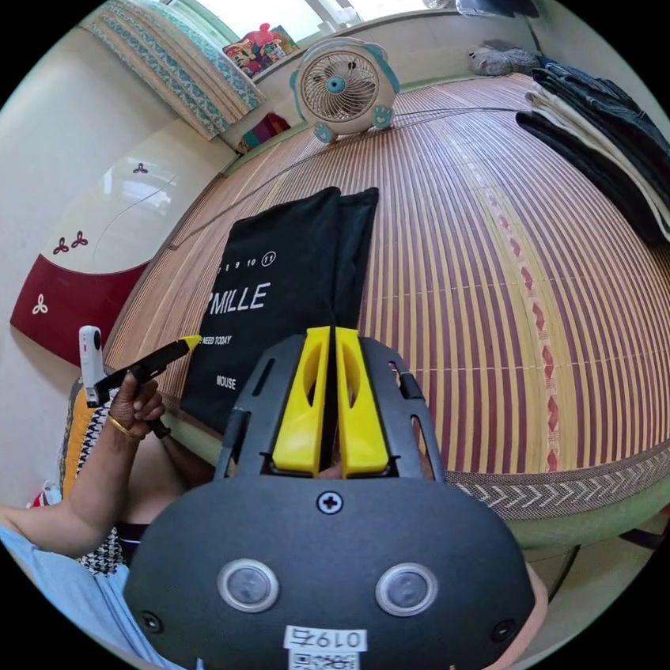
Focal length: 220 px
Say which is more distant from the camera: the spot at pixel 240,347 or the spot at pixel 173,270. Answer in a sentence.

The spot at pixel 173,270 is the more distant one.

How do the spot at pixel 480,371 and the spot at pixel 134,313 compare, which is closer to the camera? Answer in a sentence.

The spot at pixel 480,371 is in front.

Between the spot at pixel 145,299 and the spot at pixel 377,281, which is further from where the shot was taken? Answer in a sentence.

The spot at pixel 145,299 sits farther back.

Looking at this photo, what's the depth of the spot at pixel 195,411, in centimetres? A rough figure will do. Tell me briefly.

Close to 31 cm.

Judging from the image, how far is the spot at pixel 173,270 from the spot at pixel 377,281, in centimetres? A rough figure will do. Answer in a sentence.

It comes to 101 cm.

